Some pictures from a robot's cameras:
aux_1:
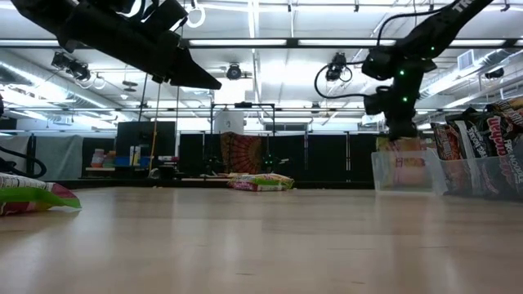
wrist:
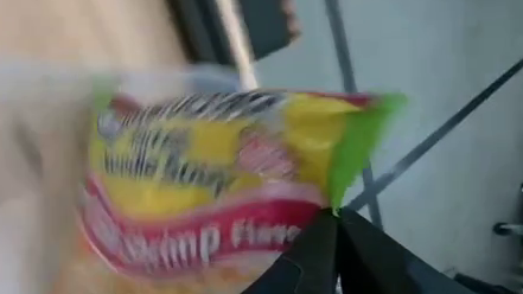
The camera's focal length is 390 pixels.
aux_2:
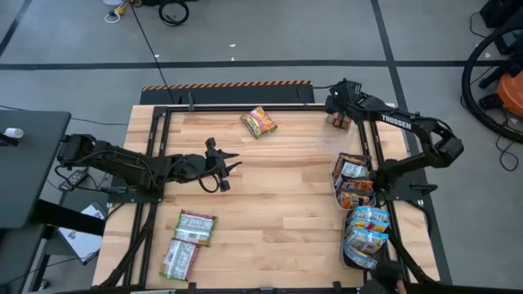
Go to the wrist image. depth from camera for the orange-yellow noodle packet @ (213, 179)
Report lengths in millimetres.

About 115 millimetres

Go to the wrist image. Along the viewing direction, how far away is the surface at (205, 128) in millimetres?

About 120 millimetres

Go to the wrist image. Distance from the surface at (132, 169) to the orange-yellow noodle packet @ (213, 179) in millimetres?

About 35 millimetres

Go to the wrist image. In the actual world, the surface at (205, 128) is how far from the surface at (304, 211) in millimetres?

About 40 millimetres

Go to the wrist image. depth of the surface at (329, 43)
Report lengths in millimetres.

About 1453 millimetres

